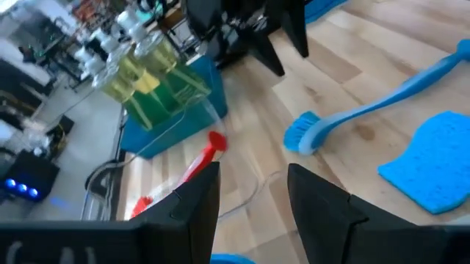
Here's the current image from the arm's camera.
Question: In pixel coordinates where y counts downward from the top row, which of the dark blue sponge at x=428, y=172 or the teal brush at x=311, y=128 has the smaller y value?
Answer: the teal brush

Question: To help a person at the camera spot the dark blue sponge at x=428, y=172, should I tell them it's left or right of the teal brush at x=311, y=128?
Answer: right

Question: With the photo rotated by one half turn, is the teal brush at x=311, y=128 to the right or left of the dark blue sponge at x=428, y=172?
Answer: right

